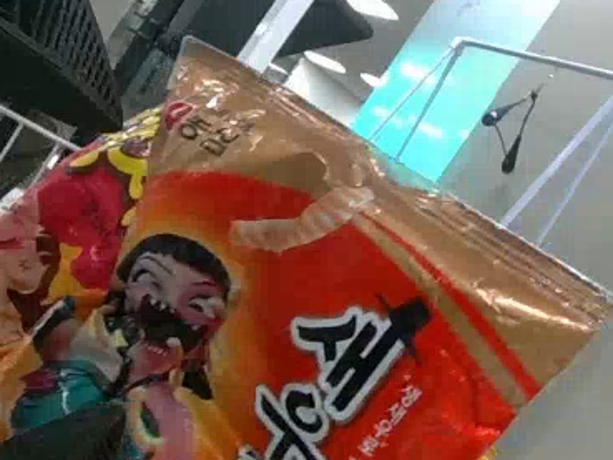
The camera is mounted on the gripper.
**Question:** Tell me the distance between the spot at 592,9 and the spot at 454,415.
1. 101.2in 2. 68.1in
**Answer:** 2

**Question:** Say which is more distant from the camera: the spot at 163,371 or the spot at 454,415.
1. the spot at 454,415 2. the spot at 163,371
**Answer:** 2

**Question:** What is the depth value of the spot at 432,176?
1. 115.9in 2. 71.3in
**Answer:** 2

